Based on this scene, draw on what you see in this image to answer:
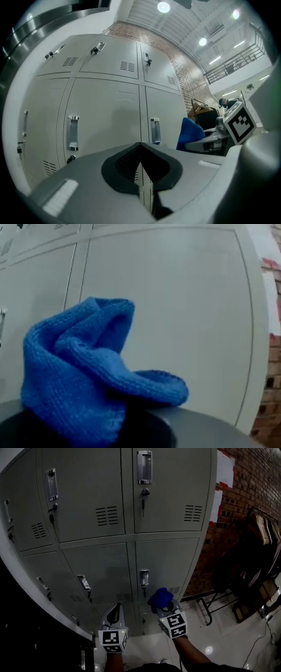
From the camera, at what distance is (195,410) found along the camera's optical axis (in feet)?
0.574

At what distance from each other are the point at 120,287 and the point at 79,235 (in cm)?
15.9

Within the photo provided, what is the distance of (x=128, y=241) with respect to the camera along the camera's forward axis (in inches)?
7.85

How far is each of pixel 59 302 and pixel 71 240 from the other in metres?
0.145

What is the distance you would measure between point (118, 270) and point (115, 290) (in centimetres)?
3.5

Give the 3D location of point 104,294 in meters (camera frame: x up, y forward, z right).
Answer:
(0.066, 0.197, -0.053)

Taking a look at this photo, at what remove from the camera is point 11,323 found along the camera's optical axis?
0.710ft

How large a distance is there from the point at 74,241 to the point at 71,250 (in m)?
0.021

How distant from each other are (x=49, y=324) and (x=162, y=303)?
0.505 ft

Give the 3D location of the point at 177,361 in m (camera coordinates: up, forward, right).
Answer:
(-0.033, 0.182, 0.049)

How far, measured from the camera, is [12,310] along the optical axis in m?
0.219

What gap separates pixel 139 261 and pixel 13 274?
344mm

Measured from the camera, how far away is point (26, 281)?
22.0 centimetres

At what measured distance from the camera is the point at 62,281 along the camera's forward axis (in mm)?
208

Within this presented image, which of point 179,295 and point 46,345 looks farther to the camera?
point 179,295

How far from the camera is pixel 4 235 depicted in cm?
26.1

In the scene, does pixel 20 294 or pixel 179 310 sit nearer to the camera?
pixel 179 310

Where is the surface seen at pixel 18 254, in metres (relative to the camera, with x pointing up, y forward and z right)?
(0.243, 0.233, -0.332)

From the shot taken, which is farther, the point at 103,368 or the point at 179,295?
the point at 179,295

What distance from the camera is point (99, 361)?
6.1cm

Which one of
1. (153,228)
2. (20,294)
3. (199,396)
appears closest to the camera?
(199,396)

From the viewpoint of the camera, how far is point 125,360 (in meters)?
0.188

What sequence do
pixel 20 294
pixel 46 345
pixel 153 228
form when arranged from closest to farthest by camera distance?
pixel 46 345 < pixel 153 228 < pixel 20 294
